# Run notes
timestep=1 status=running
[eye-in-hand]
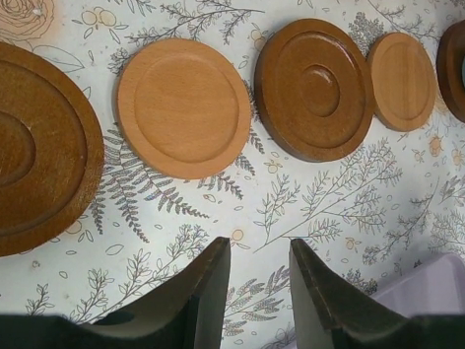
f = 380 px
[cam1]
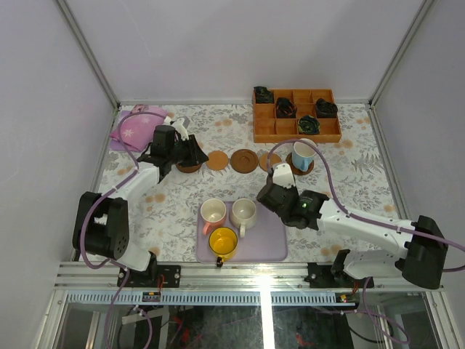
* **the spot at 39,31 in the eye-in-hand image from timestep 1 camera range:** 22.4 cm.
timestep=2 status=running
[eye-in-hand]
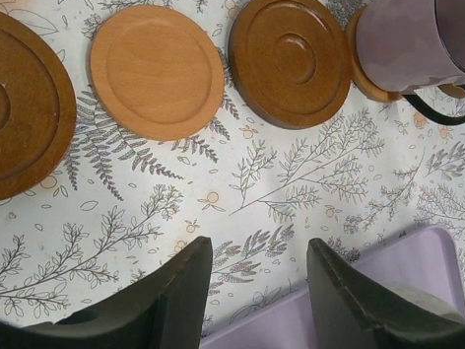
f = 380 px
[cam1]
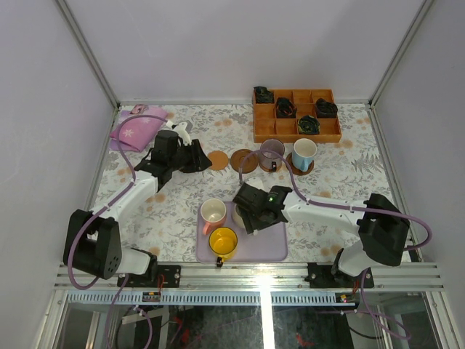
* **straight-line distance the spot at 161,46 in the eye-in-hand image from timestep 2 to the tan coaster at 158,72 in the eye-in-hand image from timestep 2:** 1.9 cm.
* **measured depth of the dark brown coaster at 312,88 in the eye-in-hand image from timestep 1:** 29.6 cm.
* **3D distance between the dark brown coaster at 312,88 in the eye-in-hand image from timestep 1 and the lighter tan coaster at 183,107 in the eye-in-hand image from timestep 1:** 10.5 cm.
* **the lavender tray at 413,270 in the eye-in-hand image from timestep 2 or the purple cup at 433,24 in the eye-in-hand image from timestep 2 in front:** The purple cup.
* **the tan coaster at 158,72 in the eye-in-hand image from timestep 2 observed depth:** 26.5 cm.
